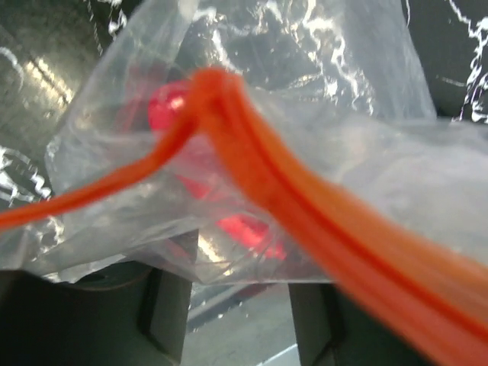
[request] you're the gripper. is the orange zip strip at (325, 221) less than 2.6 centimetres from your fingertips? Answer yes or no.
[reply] no
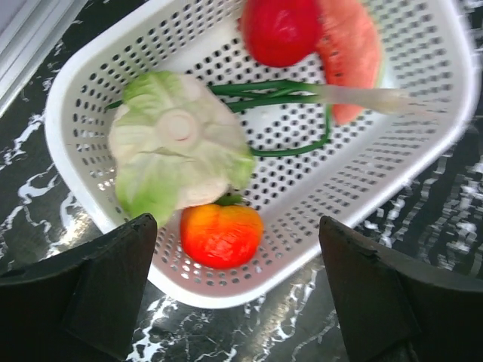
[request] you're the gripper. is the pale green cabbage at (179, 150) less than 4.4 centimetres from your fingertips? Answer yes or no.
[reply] no
